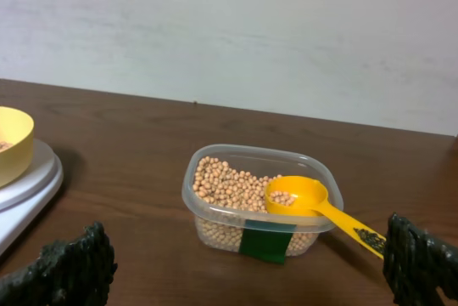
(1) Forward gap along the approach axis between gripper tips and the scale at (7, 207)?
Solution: about 6 in
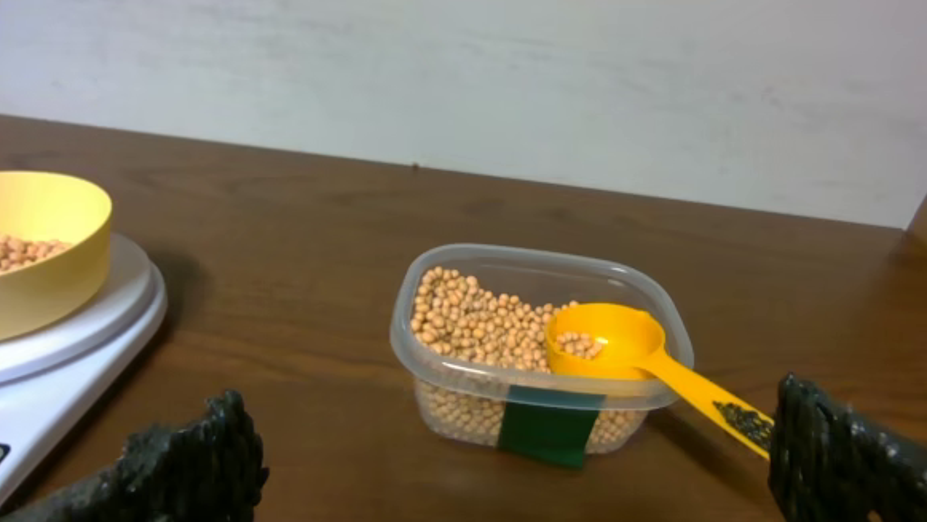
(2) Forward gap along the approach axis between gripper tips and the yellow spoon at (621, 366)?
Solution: about 6 in
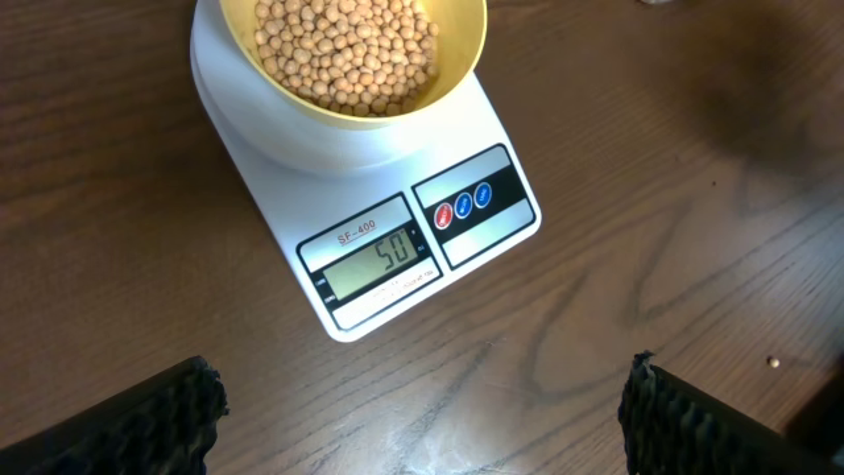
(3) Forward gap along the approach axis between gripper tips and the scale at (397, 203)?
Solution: about 6 in
